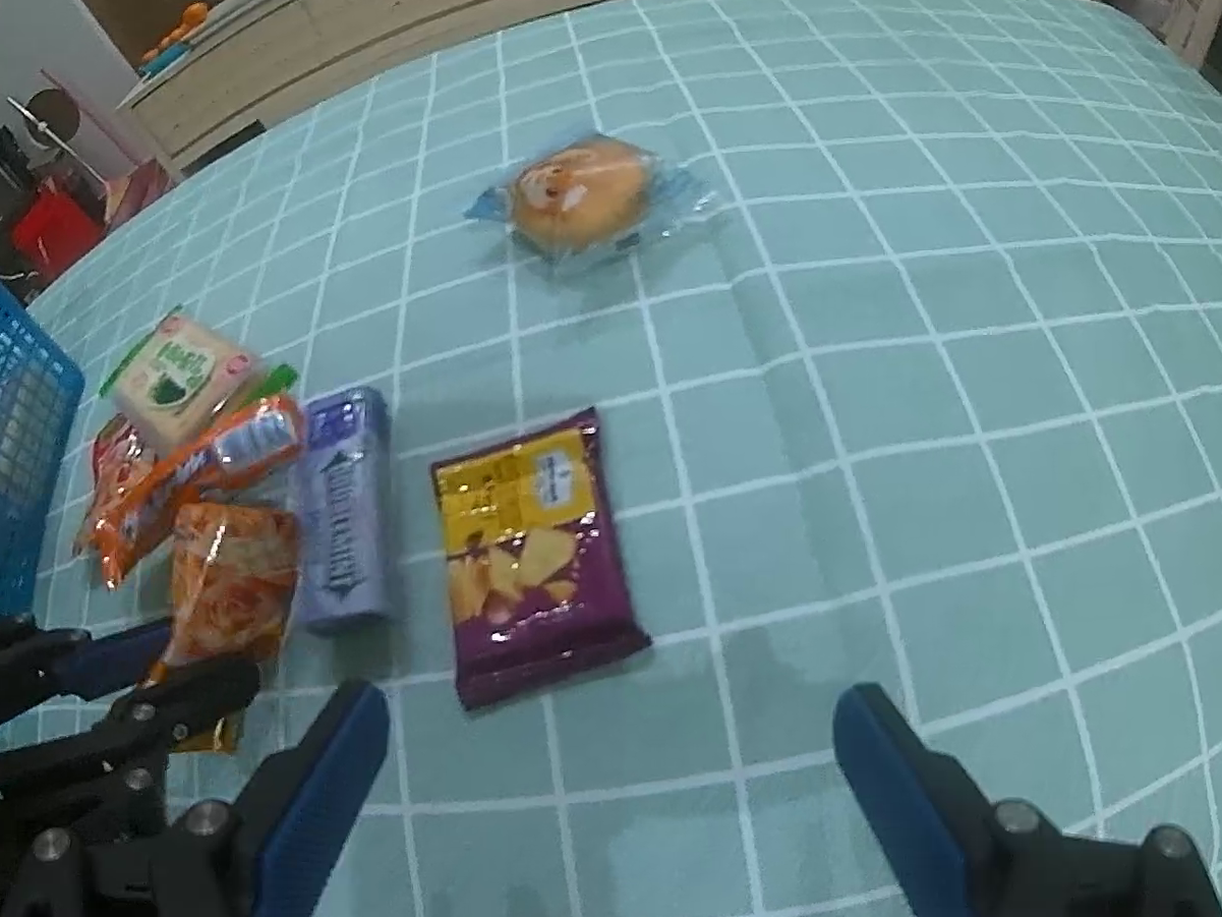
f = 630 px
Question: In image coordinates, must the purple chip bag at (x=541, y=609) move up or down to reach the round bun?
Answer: up

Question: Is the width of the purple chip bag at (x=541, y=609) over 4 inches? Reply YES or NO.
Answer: NO

